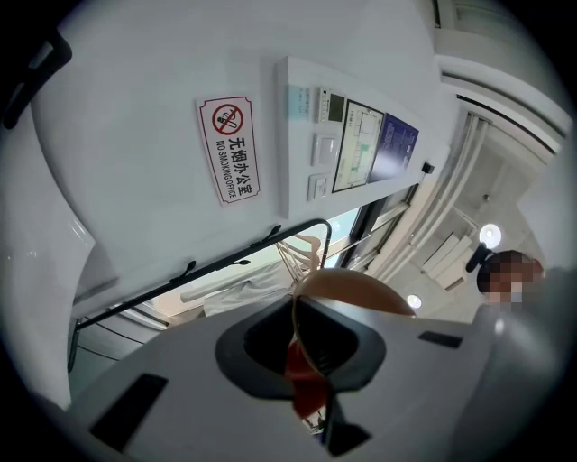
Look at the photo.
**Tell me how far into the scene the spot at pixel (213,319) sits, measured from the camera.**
0.062 m.

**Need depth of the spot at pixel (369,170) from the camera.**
0.494 m.

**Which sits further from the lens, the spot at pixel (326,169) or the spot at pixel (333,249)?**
The spot at pixel (333,249).

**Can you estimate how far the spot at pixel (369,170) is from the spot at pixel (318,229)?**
0.347 m.

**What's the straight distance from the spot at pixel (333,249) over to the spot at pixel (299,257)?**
0.991 m.

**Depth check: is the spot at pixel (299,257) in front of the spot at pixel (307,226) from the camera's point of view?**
No.

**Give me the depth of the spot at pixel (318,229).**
0.639 m.

